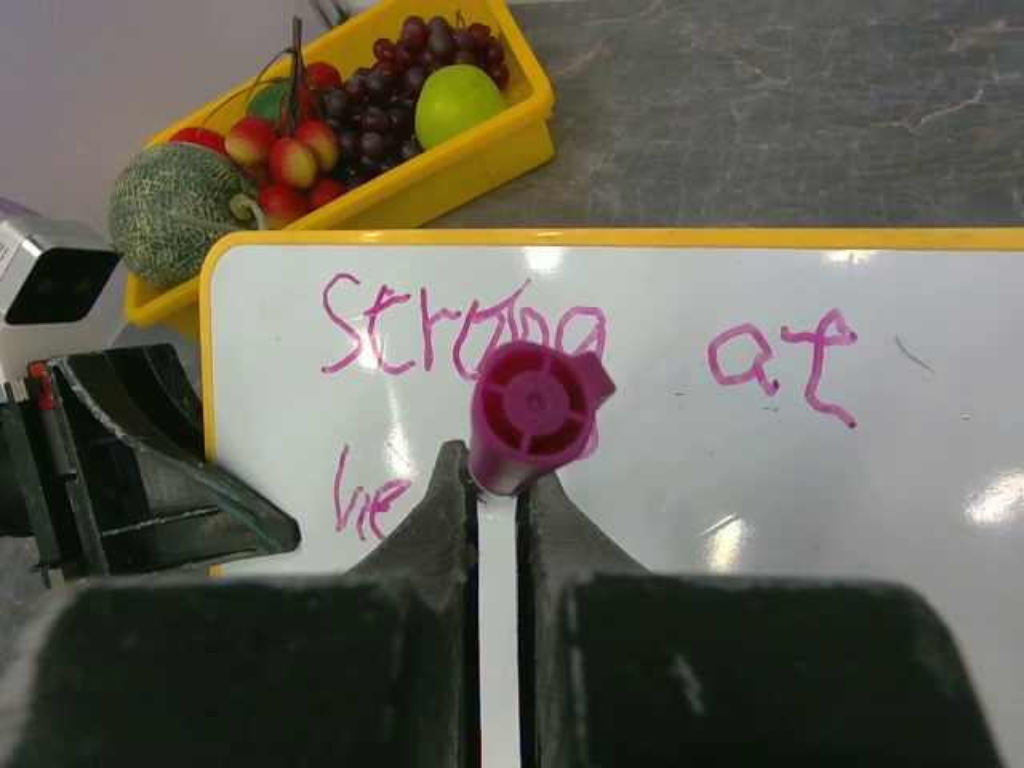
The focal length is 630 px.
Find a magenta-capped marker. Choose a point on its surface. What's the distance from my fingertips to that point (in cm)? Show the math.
Where the fingertips would meet: at (499, 462), depth ≈ 14.9 cm
Magenta-capped marker: at (538, 396), depth ≈ 6.9 cm
Ahead = object depth − fingertip depth = 6.9 − 14.9 = -8.0 cm
Right of the fingertips ≈ 0.5 cm
Down from the fingertips ≈ -1.7 cm
Distance = √(ahead² + right² + down²) = √((-8.0)² + 0.5² + (-1.7)²) = 8.2 cm
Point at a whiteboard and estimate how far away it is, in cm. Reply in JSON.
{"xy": [812, 416], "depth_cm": 18.0}
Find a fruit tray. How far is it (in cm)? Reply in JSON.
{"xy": [456, 172], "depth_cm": 45.9}
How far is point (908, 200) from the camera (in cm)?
36.3
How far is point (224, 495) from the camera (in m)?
0.267
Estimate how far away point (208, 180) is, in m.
0.466
